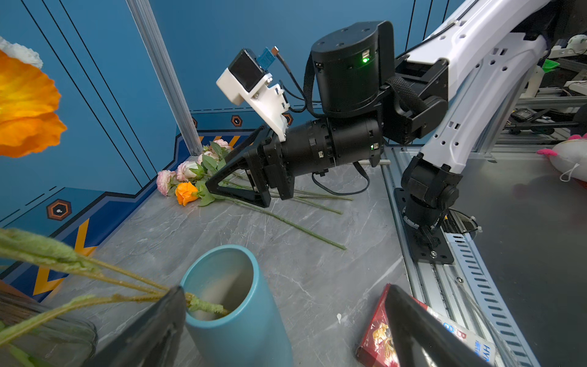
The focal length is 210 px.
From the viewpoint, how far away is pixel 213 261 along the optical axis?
0.682ft

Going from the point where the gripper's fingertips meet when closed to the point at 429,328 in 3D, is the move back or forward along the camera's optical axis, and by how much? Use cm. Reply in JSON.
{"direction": "back", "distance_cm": 2.5}

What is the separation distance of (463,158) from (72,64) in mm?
839

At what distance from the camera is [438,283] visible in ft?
1.207

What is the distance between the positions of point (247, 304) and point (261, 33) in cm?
66.3

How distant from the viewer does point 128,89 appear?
0.613 m

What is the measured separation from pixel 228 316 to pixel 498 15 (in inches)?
15.40

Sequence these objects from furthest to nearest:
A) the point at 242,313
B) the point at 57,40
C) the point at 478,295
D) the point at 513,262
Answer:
the point at 57,40 → the point at 513,262 → the point at 478,295 → the point at 242,313

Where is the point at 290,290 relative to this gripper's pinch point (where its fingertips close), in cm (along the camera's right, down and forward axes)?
(0.9, 14.1, 28.8)

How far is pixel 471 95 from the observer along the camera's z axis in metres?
0.313

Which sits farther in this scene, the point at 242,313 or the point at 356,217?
the point at 356,217

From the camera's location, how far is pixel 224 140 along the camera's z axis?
2.772 ft

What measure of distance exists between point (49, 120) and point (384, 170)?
0.664m

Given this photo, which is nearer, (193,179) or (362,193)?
(362,193)

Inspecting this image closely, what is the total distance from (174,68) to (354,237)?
2.539 feet

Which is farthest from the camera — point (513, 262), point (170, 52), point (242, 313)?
point (170, 52)

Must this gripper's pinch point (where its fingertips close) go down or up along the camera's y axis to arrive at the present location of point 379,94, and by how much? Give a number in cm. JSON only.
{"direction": "up", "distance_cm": 12.7}

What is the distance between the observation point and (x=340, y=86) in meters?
0.182

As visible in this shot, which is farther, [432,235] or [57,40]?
[57,40]

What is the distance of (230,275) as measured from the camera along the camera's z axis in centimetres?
21.9

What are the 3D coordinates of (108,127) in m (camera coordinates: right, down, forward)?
(-0.488, -0.134, 0.564)

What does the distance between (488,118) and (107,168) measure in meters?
0.847

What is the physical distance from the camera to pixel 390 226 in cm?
46.6

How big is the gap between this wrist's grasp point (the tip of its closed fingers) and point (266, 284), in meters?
0.114

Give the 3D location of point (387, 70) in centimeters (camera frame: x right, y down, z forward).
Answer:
(9.7, -9.7, 19.5)

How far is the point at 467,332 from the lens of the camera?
10.64 inches

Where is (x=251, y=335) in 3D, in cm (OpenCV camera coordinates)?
(-3.0, 12.5, 17.6)
